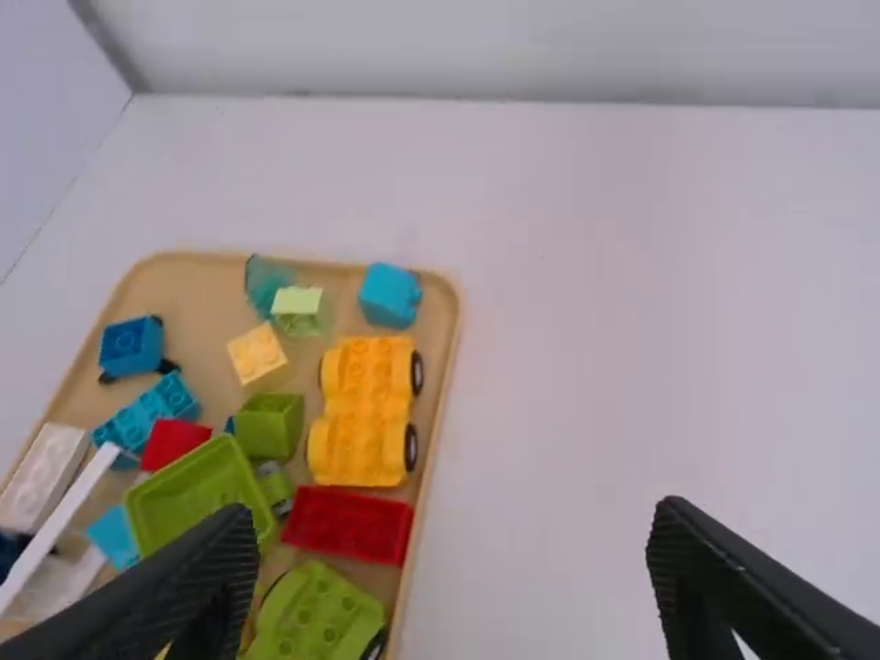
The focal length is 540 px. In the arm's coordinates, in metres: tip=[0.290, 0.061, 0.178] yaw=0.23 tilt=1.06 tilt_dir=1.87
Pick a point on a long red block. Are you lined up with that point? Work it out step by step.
Long red block: pixel (347, 524)
Spot straight below the gripper: (508, 639)
Offset right in the picture ≈ -0.081 m
Offset up in the picture ≈ 0.053 m
Picture right, in the arm's axes = (cos(yaw), sin(yaw)) = (cos(0.23), sin(0.23)) = (0.974, 0.228)
Picture up, in the arm's axes = (-sin(yaw), cos(yaw)) = (-0.228, 0.974)
Move = offset right × picture right + offset up × picture up = -0.081 × (0.974, 0.228) + 0.053 × (-0.228, 0.974) = (-0.091, 0.033) m
New position = tip + move = (0.290, 0.061) + (-0.091, 0.033) = (0.199, 0.094) m
Length of the move = √((-0.091)² + 0.033²) = 0.097 m
Lined up (within 0.02 m)? 0.097 ≥ 0.02, so no
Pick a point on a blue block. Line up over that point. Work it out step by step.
Blue block: pixel (389, 293)
Spot straight below the gripper: (508, 639)
Offset right in the picture ≈ -0.064 m
Offset up in the picture ≈ 0.198 m
Picture right, in the arm's axes = (cos(yaw), sin(yaw)) = (cos(0.23), sin(0.23)) = (0.974, 0.228)
Picture up, in the arm's axes = (-sin(yaw), cos(yaw)) = (-0.228, 0.974)
Move = offset right × picture right + offset up × picture up = -0.064 × (0.974, 0.228) + 0.198 × (-0.228, 0.974) = (-0.107, 0.178) m
New position = tip + move = (0.290, 0.061) + (-0.107, 0.178) = (0.183, 0.239) m
Length of the move = √((-0.107)² + 0.178²) = 0.208 m
Already lined up (within 0.02 m)? 0.208 ≥ 0.02, so no
